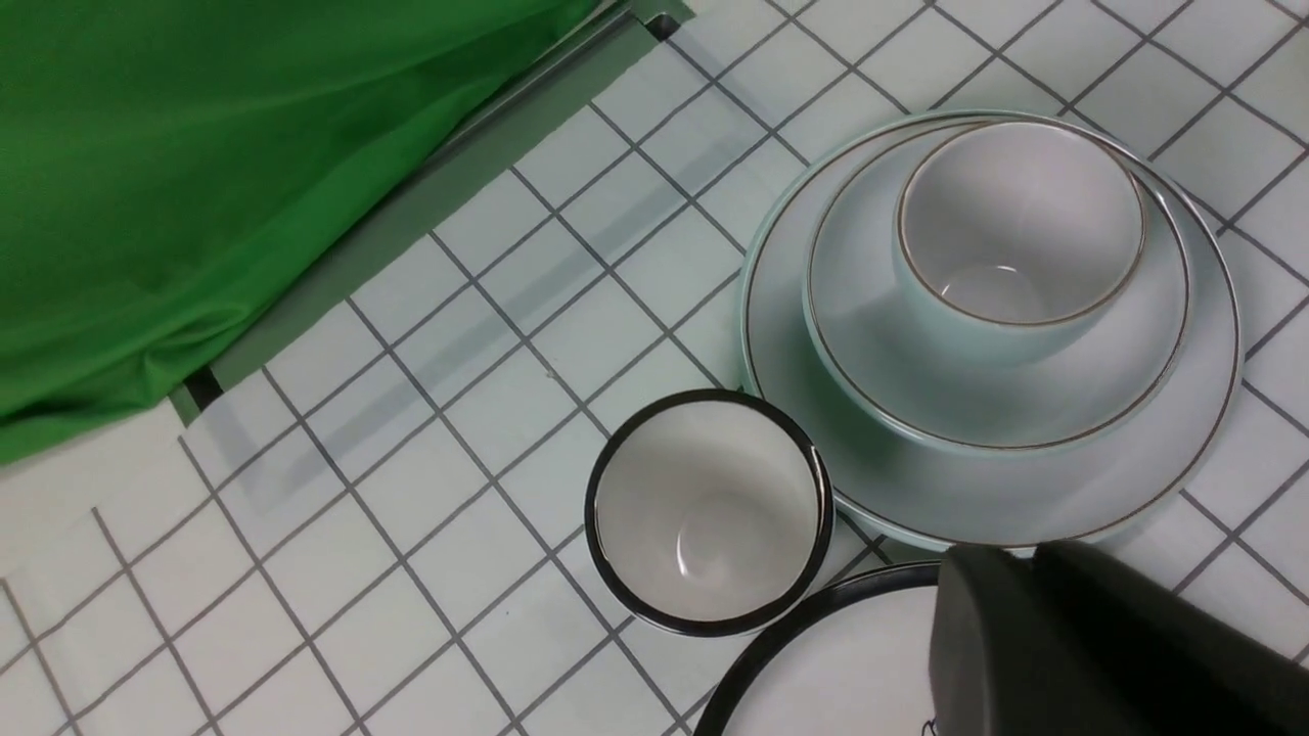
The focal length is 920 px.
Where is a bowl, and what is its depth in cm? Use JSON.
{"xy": [1020, 211], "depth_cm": 31.8}
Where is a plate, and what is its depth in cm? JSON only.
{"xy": [943, 499], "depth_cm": 33.2}
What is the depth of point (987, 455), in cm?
29.6
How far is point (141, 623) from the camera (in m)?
0.38
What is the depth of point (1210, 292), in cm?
33.6
